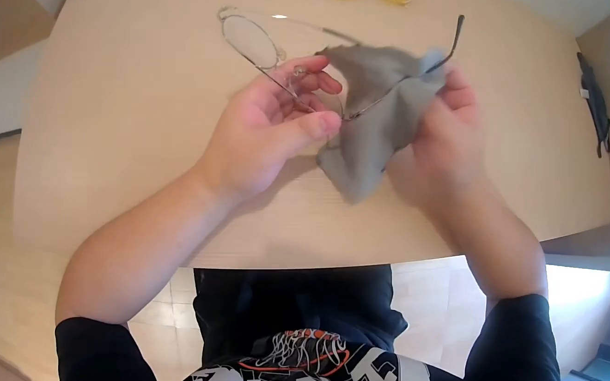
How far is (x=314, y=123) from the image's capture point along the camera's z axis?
0.672ft

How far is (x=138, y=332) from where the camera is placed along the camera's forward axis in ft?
2.784

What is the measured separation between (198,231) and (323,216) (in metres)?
0.126

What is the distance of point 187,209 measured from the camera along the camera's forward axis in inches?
8.60

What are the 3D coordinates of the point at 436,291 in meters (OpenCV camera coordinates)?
(0.575, 0.438, 1.092)

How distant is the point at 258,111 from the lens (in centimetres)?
20.9

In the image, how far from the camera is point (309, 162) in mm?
296

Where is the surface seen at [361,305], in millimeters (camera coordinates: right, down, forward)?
(109, 219, 503)

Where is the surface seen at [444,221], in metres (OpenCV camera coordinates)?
(0.149, 0.033, 0.278)

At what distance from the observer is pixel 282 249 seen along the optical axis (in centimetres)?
28.7

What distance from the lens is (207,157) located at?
212 millimetres

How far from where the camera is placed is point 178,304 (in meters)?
0.993

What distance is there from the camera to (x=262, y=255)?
11.20 inches
